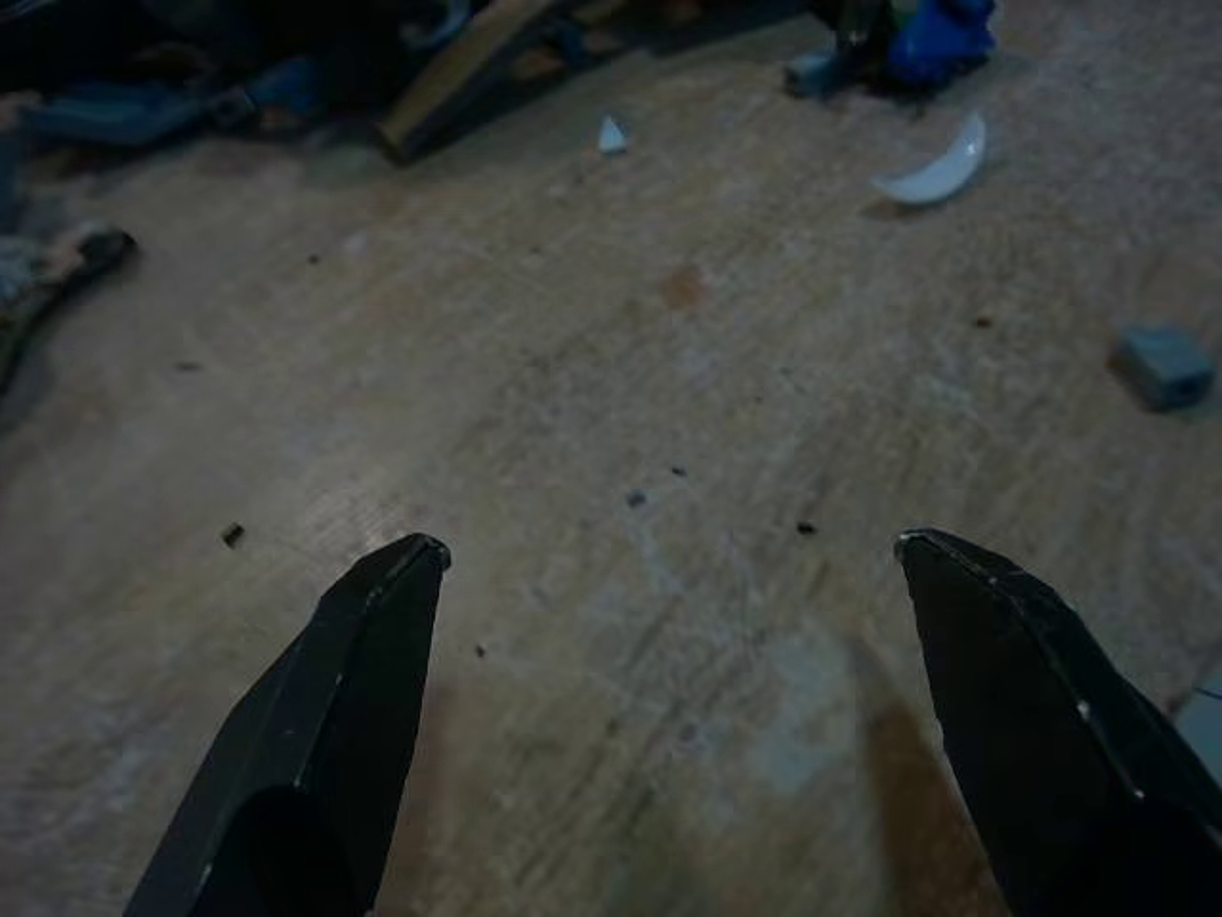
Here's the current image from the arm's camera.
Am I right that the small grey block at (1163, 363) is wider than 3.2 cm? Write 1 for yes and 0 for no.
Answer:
0
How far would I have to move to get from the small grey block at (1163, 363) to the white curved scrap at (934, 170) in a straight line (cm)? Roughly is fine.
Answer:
I'd say 8 cm.
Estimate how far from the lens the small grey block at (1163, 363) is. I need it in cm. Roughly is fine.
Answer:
Close to 15 cm.
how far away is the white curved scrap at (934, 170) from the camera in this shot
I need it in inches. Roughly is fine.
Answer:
Approximately 8 in.
